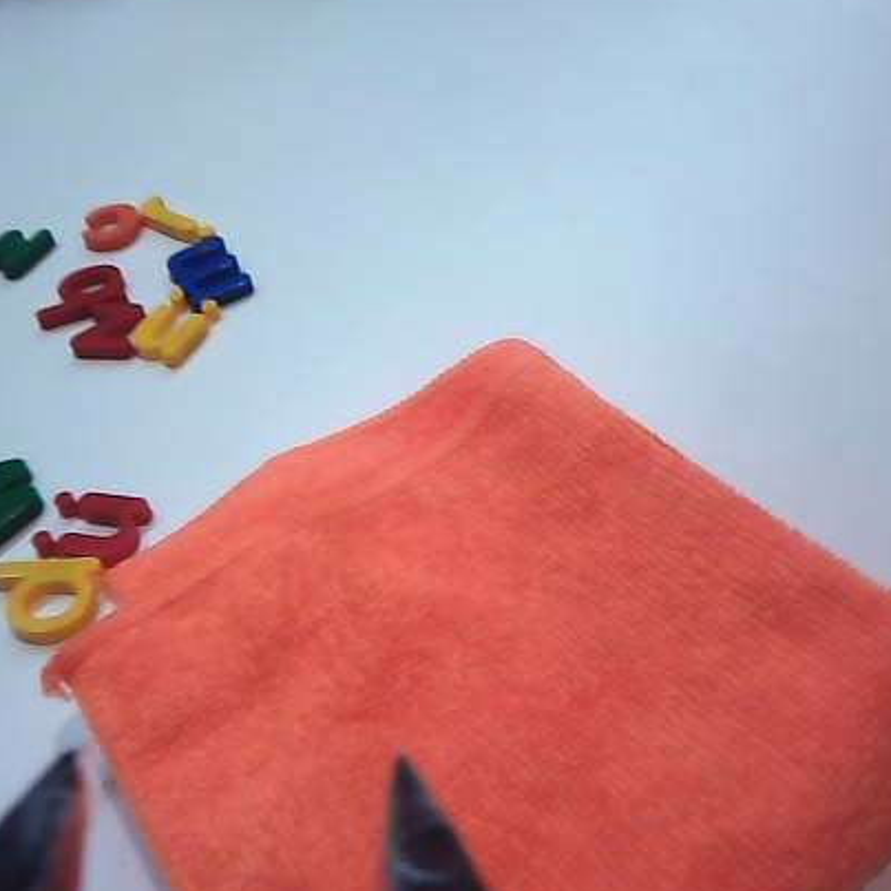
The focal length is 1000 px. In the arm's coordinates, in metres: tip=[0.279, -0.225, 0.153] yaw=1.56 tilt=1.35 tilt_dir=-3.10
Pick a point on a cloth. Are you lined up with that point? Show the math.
Cloth: at (533, 637)
Going straight down, the gripper lands: below the picture
Offset right in the picture ≈ 0.029 m
Offset up in the picture ≈ 0.081 m
Picture right, in the arm's axes = (cos(yaw), sin(yaw)) = (cos(1.56), sin(1.56)) = (0.011, 1.000)
Picture up, in the arm's axes = (-sin(yaw), cos(yaw)) = (-1.000, 0.011)
Move = offset right * picture right + offset up * picture up = 0.029 * (0.011, 1.000) + 0.081 * (-1.000, 0.011) = (-0.081, 0.030) m
Goal = tip + move = (0.279, -0.225) + (-0.081, 0.030) = (0.198, -0.195) m
Length of the move = sqrt((-0.081)^2 + 0.030^2) = 0.086 m
Lined up (within 0.02 m)? 0.086 >= 0.02, so no
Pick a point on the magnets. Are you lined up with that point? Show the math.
Magnets: at (109, 337)
Going straight down, the gripper lands: below the picture
Offset right in the picture ≈ -0.092 m
Offset up in the picture ≈ 0.216 m
Picture right, in the arm's axes = (cos(yaw), sin(yaw)) = (cos(1.56), sin(1.56)) = (0.011, 1.000)
Picture up, in the arm's axes = (-sin(yaw), cos(yaw)) = (-1.000, 0.011)
Move = offset right * picture right + offset up * picture up = -0.092 * (0.011, 1.000) + 0.216 * (-1.000, 0.011) = (-0.217, -0.090) m
Goal = tip + move = (0.279, -0.225) + (-0.217, -0.090) = (0.062, -0.315) m
Length of the move = sqrt((-0.217)^2 + (-0.090)^2) = 0.235 m
Lined up (within 0.02 m)? 0.235 >= 0.02, so no
